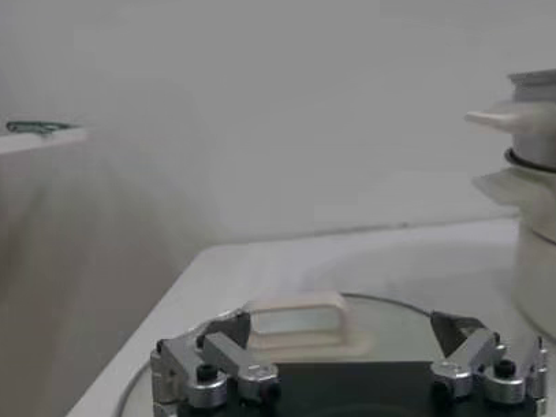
**Question:** Next: depth of pixel (30,203) minus depth of pixel (47,123). I need it in centimetres. No need to be exact.
**Answer:** approximately 20 centimetres

**Question:** Could you tell me how far apart pixel (111,280) and pixel (30,203) really are, in centimetres? No need to be exact.
**Answer:** approximately 18 centimetres

**Question:** Estimate depth: pixel (123,48). I need it in centimetres. No need to be exact.
**Answer:** approximately 69 centimetres

**Question:** How far is pixel (47,123) to pixel (349,235), in centimetres? No need to be exact.
**Answer:** approximately 44 centimetres

